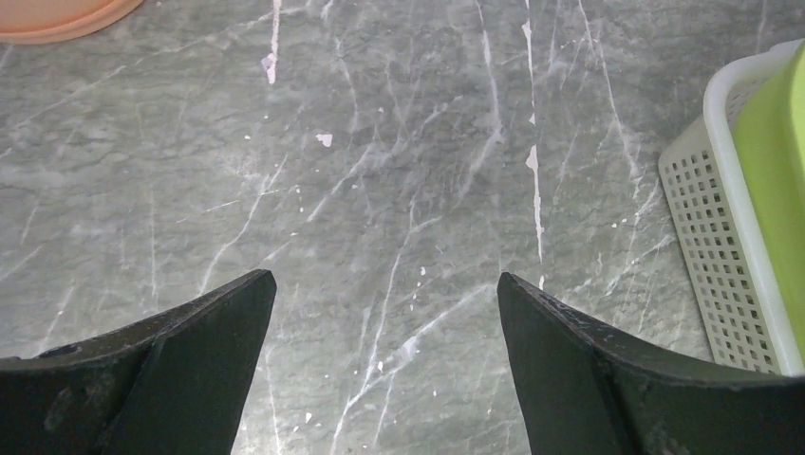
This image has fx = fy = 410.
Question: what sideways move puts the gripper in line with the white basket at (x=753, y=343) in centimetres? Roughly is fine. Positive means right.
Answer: 26

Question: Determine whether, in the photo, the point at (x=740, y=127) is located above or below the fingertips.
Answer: above

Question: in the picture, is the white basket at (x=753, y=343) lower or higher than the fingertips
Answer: lower

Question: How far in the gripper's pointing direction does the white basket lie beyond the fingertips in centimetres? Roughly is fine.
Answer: 4

